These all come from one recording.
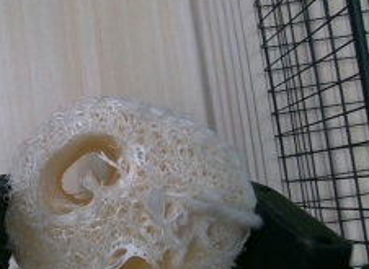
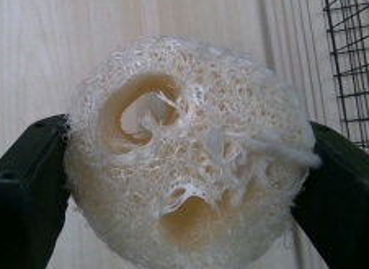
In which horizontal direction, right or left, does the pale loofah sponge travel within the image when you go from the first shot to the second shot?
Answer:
Right
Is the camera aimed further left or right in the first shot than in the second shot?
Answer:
Right
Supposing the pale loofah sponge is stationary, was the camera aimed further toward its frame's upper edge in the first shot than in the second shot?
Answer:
Yes
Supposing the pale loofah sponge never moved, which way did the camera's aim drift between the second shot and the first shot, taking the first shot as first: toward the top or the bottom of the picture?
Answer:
The bottom
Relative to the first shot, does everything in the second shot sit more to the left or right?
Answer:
Right
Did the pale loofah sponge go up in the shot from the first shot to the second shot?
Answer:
Yes
